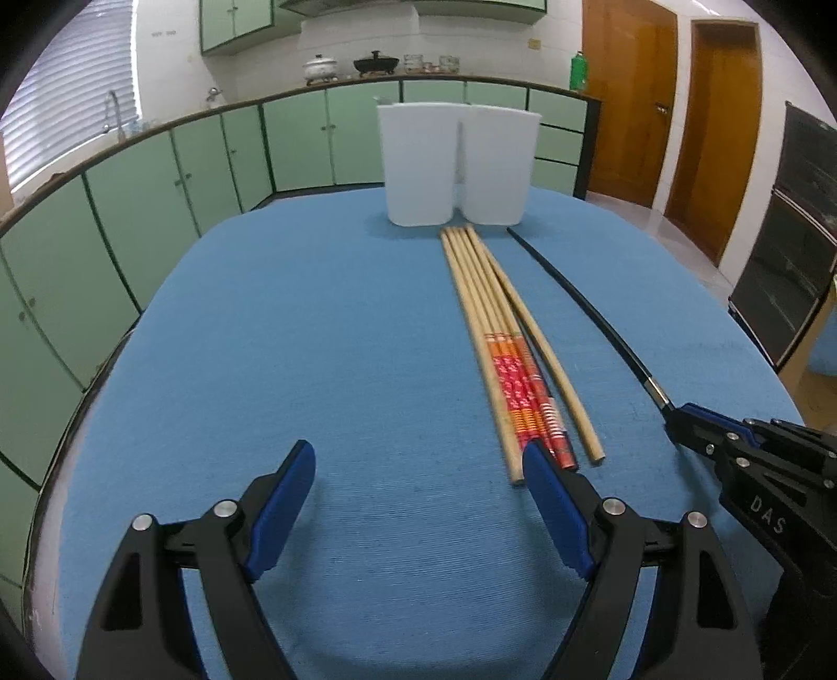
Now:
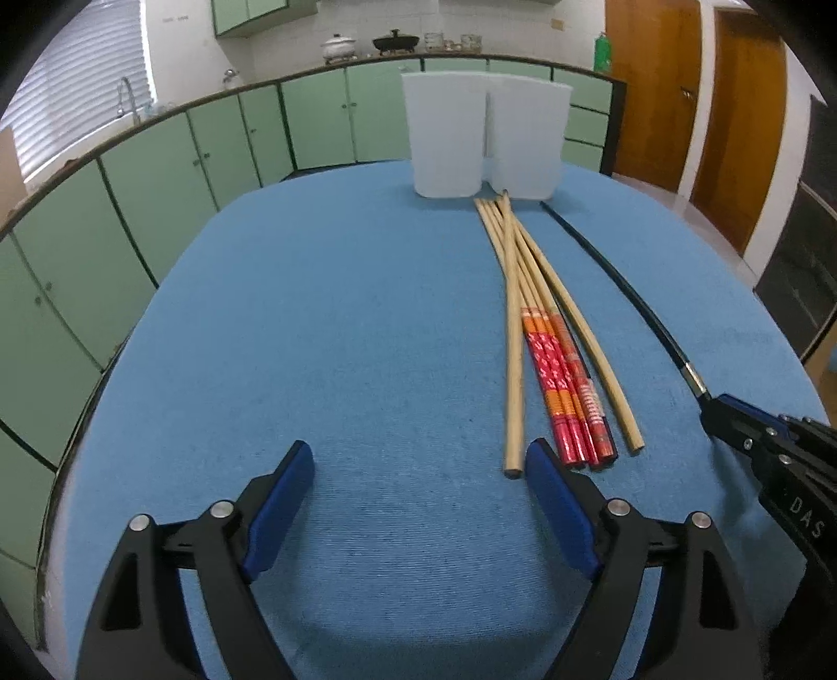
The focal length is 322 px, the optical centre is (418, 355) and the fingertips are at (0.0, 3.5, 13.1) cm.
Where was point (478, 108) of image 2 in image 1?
[450, 137]
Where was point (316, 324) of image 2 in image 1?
[299, 344]
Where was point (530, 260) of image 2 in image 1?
[496, 286]
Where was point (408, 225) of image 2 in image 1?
[382, 253]
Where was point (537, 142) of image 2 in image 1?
[506, 170]
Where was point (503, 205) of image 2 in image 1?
[471, 233]
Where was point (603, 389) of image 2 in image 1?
[565, 406]
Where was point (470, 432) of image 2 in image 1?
[443, 448]
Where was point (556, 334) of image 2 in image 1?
[519, 356]
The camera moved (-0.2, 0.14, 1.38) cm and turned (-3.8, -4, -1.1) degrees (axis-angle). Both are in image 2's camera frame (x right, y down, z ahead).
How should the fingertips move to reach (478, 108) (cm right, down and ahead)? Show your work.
In image 1: (450, 137)
Lens distortion: too large to triangulate
Estimated depth: about 20.5 cm
Right of the camera: about 5.0 cm
Down from the camera: about -20.7 cm
Offset = (right, down, depth) - fingertips = (5.0, -20.7, 20.5) - (0.0, 3.5, 13.1) = (5.0, -24.2, 7.4) cm
Is that point where the fingertips would close? no
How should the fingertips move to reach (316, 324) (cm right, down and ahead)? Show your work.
In image 1: (299, 344)
Lens distortion: small
With the camera's turn undone = (299, 344) rotated by (3.8, 4, 1.1) degrees = (324, 321)
Shift in x = 324 - 316 = 8 px, too small to triangulate
Estimated depth: about 17.4 cm
Right of the camera: about -5.8 cm
Down from the camera: about -1.8 cm
Offset = (right, down, depth) - fingertips = (-5.8, -1.8, 17.4) - (0.0, 3.5, 13.1) = (-5.8, -5.3, 4.3) cm
Is that point where the fingertips would close? no
